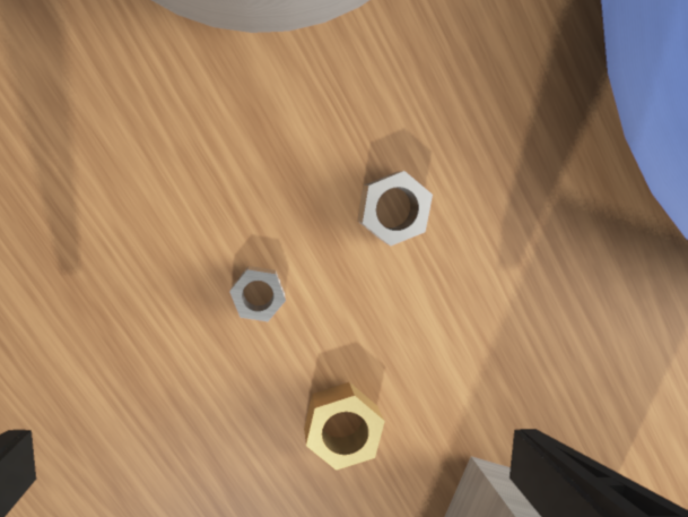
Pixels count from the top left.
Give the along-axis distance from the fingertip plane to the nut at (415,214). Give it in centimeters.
2.8 centimeters
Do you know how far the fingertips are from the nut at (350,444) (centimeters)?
3.9 centimeters
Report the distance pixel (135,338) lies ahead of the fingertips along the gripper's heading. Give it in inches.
1.3 inches
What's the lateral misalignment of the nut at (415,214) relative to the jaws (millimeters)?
36 millimeters to the right
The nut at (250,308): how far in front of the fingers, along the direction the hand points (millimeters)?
28 millimeters
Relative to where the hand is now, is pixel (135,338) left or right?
left
